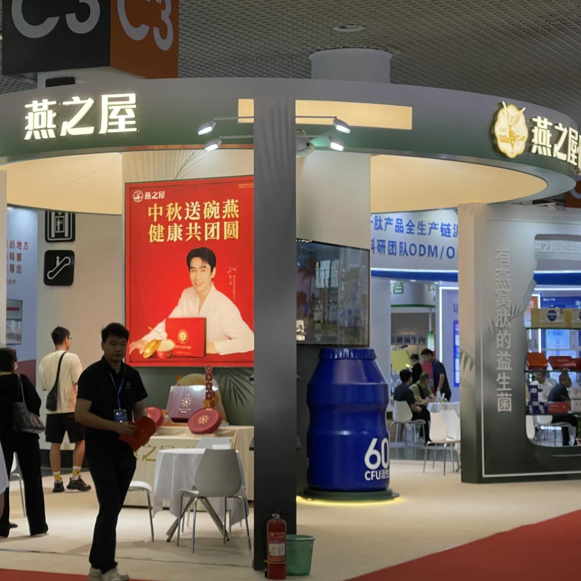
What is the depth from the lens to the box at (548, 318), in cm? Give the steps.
Edge pixels: (530, 318), (570, 318)
True span across the view: about 48.4 cm
Span in pixels = 570 - 530 = 40 px
Focal length: about 1500 px
Distance = focal length * true span / span in pixels = 1500 * 48.4 / 40 = 1815.0 cm
